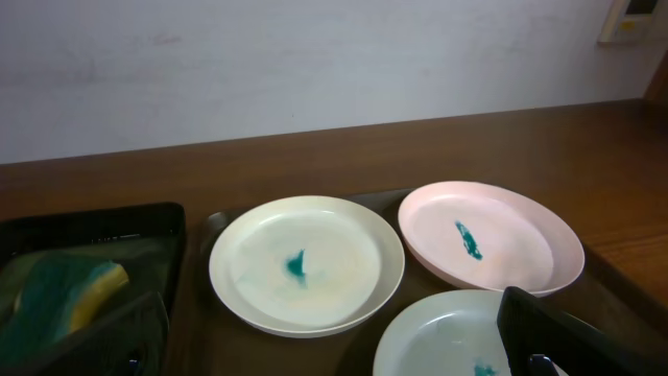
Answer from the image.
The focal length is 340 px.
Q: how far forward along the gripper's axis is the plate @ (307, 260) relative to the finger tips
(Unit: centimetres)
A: 20.9 centimetres
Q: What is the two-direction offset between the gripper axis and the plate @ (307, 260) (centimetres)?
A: 2.8 centimetres to the left, 14.7 centimetres down
